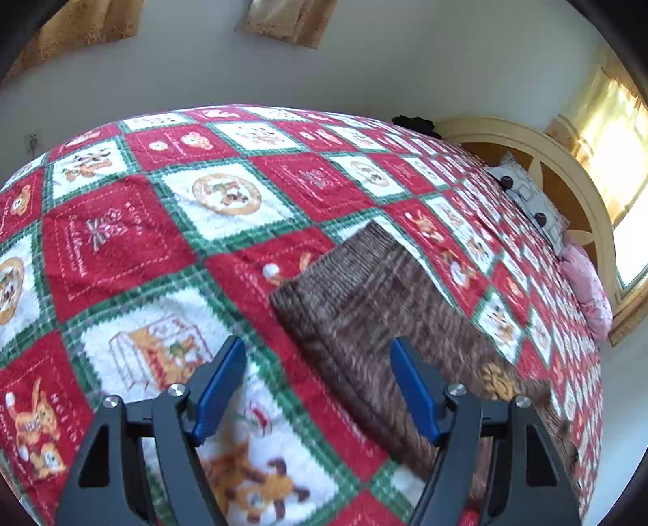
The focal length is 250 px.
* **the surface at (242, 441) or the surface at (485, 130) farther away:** The surface at (485, 130).
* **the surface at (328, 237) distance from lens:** 18.1 cm.
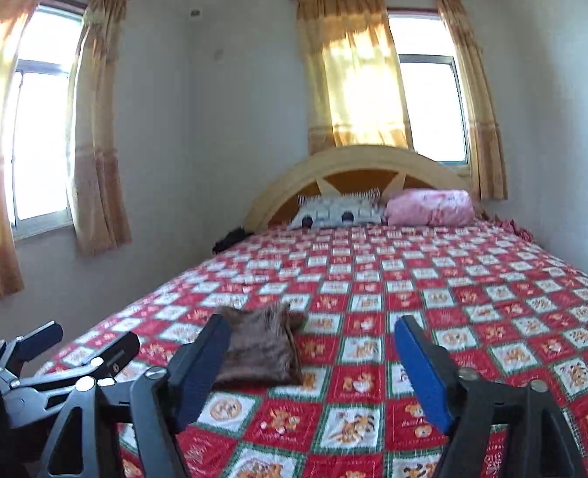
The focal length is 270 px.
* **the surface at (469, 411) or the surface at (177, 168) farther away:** The surface at (177, 168).
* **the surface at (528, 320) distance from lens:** 39.1 cm.
